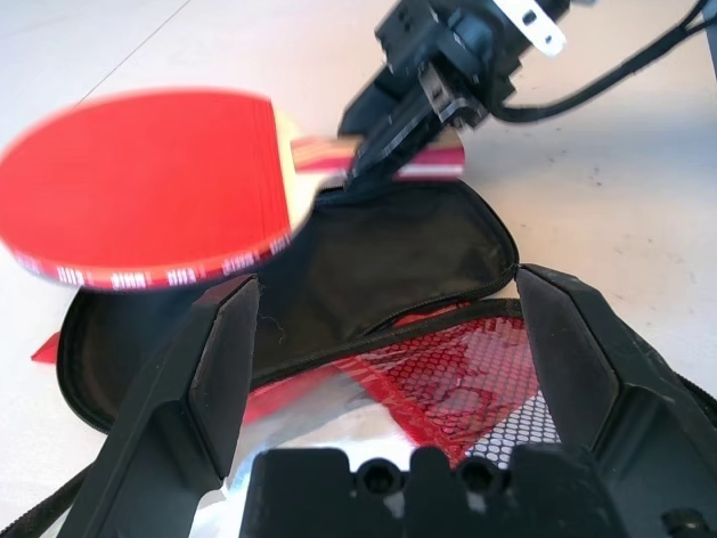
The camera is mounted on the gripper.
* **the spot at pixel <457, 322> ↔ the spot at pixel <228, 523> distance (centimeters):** 14
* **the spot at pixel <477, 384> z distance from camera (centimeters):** 21
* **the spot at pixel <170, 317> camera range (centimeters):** 27
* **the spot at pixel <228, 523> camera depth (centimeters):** 19
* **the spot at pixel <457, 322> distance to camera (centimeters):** 24
